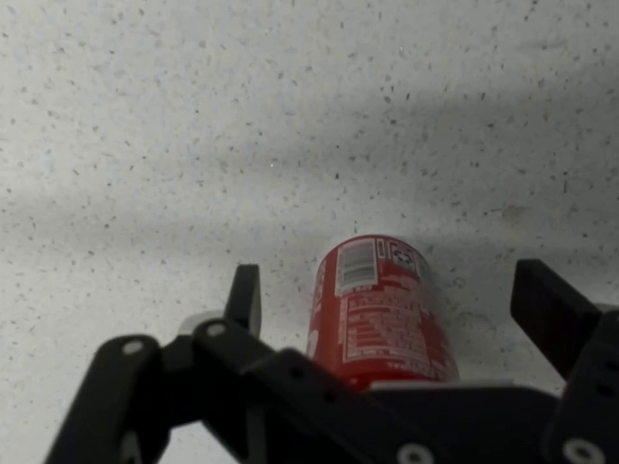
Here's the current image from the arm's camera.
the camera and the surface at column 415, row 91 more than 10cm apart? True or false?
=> True
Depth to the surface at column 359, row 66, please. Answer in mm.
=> Around 194mm
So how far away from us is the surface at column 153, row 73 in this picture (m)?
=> Around 0.202m
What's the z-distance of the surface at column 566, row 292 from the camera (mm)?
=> Around 136mm
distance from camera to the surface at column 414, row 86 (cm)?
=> Around 19.5cm
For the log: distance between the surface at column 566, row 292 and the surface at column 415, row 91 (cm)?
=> Around 10.1cm
